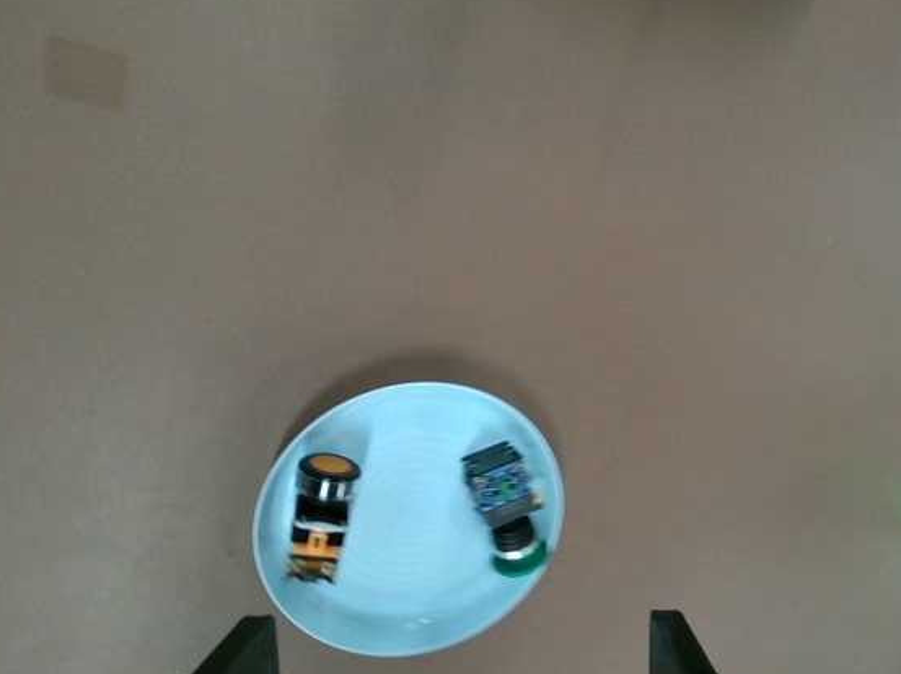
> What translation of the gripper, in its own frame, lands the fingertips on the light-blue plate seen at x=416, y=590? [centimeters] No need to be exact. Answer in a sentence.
In the end effector's own frame, reaching the light-blue plate seen at x=416, y=590 takes a move of 5 cm left, 9 cm down and 24 cm forward.
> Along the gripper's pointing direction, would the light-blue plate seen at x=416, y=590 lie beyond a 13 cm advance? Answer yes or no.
yes
